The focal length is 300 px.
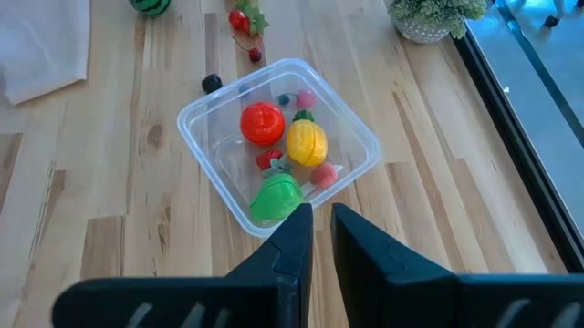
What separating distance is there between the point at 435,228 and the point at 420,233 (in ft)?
0.073

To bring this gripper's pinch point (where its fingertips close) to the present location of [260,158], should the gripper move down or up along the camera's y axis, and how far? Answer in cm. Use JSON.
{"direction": "up", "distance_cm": 2.7}

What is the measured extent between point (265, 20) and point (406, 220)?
36.6 cm

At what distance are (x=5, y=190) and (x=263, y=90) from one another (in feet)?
1.046

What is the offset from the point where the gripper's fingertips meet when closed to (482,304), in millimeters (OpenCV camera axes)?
(12, -2, -74)

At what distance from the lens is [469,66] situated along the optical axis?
1.547ft

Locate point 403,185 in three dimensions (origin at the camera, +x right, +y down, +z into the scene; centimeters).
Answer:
(14.0, 2.6, 37.8)

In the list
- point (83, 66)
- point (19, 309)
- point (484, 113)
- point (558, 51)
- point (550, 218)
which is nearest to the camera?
point (19, 309)

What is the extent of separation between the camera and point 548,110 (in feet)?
5.252

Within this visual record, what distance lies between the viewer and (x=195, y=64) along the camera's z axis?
422 millimetres

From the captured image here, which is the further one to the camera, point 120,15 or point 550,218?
point 120,15

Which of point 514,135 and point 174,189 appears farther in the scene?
point 514,135

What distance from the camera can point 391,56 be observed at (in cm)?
46.9

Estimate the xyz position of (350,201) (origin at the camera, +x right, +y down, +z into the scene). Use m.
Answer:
(0.069, 0.045, 0.361)

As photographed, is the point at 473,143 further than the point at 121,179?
Yes

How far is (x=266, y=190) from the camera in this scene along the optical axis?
0.310 metres

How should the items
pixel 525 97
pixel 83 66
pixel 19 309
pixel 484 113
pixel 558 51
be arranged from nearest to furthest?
1. pixel 19 309
2. pixel 83 66
3. pixel 484 113
4. pixel 525 97
5. pixel 558 51

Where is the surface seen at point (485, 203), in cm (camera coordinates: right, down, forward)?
(24.8, 5.0, 38.0)

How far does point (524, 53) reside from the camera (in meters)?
1.766

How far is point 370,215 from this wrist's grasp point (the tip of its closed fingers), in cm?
26.4

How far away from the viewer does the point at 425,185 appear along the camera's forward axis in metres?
0.381

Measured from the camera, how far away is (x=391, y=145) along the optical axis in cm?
40.1

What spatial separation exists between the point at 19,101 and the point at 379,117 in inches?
18.27

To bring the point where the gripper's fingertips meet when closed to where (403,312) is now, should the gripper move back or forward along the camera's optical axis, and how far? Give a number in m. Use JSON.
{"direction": "back", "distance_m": 0.060}

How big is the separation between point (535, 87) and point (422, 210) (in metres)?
1.839

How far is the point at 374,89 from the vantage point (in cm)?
43.7

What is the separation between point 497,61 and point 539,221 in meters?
1.738
